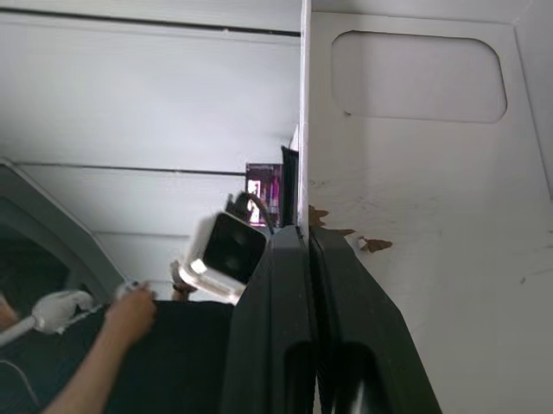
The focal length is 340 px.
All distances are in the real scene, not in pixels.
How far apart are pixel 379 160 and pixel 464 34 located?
98 millimetres

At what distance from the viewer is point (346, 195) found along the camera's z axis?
0.148 meters

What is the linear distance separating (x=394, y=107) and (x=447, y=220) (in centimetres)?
6.0

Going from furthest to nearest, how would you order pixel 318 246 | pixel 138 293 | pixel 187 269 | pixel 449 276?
pixel 138 293, pixel 187 269, pixel 449 276, pixel 318 246

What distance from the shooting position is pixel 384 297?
0.070 meters

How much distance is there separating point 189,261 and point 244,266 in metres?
0.034

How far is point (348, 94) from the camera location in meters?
0.167

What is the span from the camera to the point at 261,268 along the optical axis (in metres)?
0.078

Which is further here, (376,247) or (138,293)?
(138,293)

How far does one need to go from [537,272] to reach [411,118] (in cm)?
8.8

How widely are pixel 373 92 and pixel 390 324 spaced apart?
0.439 ft

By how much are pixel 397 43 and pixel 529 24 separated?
7.8 centimetres

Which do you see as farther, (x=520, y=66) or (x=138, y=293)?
(x=138, y=293)

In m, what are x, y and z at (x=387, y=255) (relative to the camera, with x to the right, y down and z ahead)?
(0.047, 0.020, 0.140)

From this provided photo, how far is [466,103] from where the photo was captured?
0.174m

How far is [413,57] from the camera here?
0.585 feet

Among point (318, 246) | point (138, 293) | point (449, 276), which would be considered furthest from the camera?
point (138, 293)

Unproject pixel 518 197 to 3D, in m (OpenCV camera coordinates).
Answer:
(0.116, -0.004, 0.158)

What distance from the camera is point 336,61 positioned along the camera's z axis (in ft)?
0.571

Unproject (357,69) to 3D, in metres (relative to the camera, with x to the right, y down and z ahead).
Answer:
(0.043, -0.070, 0.173)

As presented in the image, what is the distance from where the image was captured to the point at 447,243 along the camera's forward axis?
14.3 centimetres

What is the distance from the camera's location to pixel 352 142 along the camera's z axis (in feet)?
0.517
